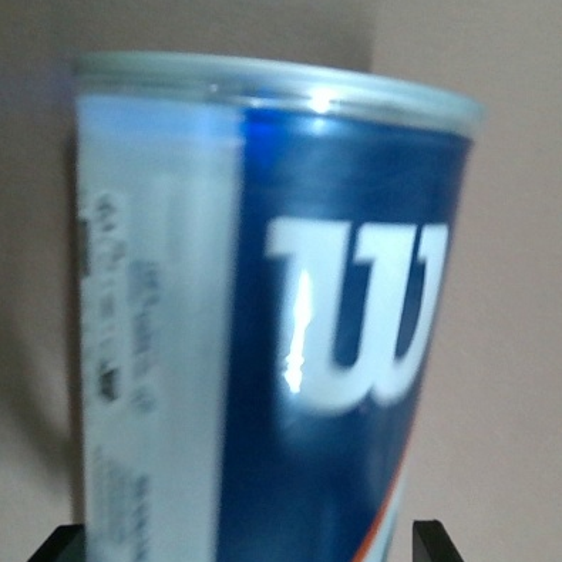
How far to the left or right of where the gripper is pointing is the can at (266, 202)? Report lengths in centimeters.
right: 0.7 cm
